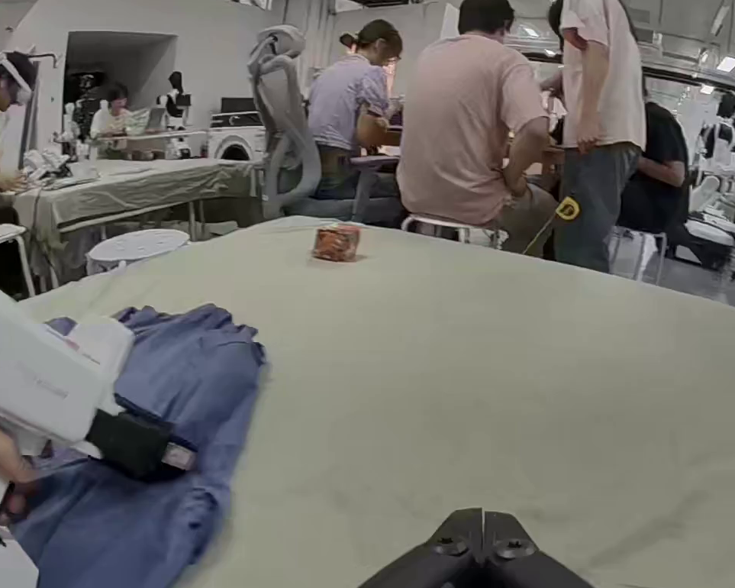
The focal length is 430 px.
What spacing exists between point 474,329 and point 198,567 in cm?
43.2

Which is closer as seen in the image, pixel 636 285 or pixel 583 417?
pixel 583 417

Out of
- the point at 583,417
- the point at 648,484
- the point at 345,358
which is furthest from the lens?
the point at 345,358

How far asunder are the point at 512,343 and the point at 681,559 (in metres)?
0.340

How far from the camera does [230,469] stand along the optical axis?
330 mm

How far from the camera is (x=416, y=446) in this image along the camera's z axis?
361mm

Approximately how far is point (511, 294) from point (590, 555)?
486mm

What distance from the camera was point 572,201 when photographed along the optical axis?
51.20 inches

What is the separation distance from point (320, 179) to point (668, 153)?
5.130 feet

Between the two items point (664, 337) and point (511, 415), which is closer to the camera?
point (511, 415)

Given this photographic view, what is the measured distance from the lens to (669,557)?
0.217 metres

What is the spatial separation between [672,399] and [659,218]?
157.0cm

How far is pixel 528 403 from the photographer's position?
0.406 metres

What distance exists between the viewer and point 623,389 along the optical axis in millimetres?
416

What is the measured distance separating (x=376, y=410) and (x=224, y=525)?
183 mm

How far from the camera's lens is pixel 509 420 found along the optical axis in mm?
385

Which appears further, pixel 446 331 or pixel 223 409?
pixel 446 331

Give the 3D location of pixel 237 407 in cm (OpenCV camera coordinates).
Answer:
(-12.7, 10.4, 40.0)

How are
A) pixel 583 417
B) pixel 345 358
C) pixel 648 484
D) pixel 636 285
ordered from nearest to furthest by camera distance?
pixel 648 484, pixel 583 417, pixel 345 358, pixel 636 285

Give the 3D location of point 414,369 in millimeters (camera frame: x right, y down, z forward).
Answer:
(50, 83, 475)

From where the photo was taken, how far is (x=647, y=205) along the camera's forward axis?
5.216 feet

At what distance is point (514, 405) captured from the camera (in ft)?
1.338

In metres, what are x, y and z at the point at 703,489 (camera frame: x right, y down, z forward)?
(0.280, 0.171, 0.267)
